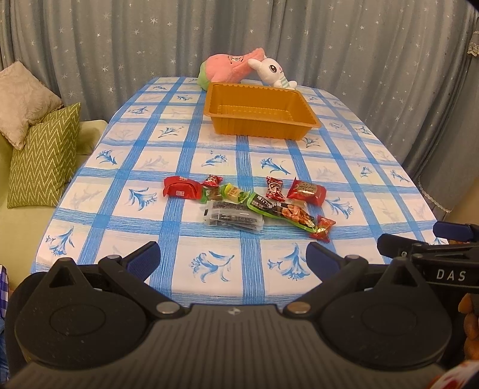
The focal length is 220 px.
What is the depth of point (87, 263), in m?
0.250
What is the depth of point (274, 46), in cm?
79.5
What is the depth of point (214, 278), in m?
0.265
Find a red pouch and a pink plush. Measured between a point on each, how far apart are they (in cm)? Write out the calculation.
Red pouch: pixel (182, 187), depth ≈ 34.8 cm
Pink plush: pixel (230, 68), depth ≈ 65.5 cm
Difference in the image plane ≈ 39.9 cm
Depth difference = 65.5 - 34.8 = 30.7 cm
Distance = sqrt(difference in the image plane^2 + depth difference^2) = sqrt(39.9^2 + 30.7^2) = 50.3 cm
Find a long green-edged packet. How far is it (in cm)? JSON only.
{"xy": [283, 212], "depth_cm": 31.9}
